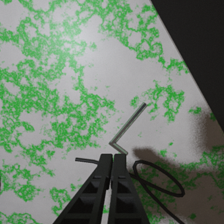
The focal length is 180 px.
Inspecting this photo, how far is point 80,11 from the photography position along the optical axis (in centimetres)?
19.0

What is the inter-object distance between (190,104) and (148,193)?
5.02 inches

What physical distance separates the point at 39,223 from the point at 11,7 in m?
0.268

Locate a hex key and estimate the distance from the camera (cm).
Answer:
(125,128), 20.6 cm

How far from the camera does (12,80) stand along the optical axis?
0.213 m

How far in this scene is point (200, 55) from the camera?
3.446 feet

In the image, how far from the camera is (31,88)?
0.213 m

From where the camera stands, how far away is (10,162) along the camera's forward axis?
235 mm

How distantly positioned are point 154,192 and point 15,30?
9.94 inches

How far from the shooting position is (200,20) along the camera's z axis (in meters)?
1.011

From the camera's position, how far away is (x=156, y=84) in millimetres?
198

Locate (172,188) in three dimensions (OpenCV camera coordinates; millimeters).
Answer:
(78, 98, 222)

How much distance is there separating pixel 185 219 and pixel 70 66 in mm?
245

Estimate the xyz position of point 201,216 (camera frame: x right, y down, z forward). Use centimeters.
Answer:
(12.0, 14.0, 22.7)

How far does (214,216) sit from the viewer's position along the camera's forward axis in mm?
225
